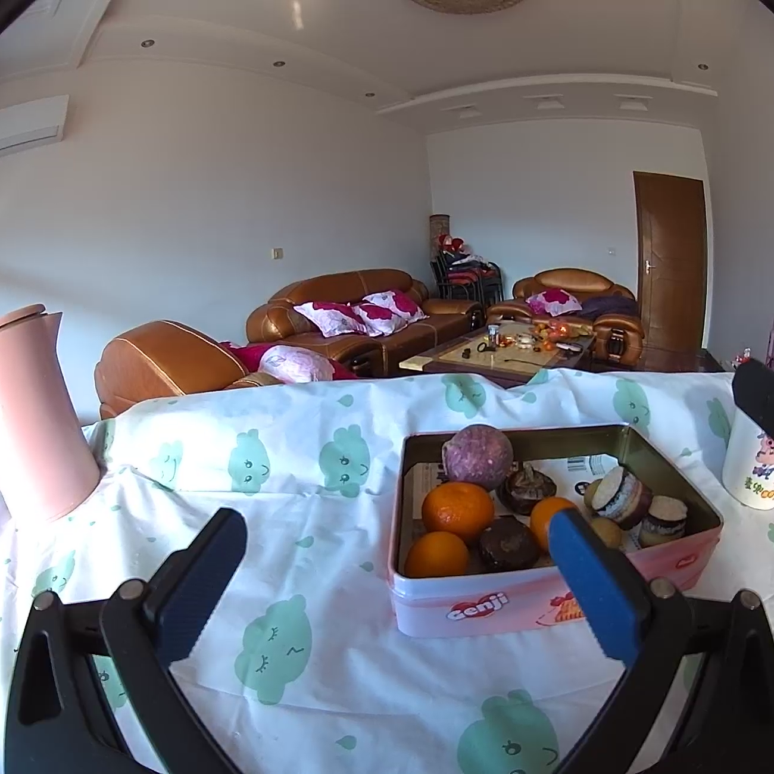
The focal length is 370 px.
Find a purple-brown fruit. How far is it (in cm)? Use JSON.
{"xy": [477, 455], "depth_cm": 24.2}
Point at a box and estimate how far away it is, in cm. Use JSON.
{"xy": [490, 603], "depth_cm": 15.3}
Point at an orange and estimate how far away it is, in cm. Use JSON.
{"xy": [461, 509], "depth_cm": 21.7}
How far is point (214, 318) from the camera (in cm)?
234.1
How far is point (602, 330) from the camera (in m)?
2.84
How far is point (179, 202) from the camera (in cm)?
187.6
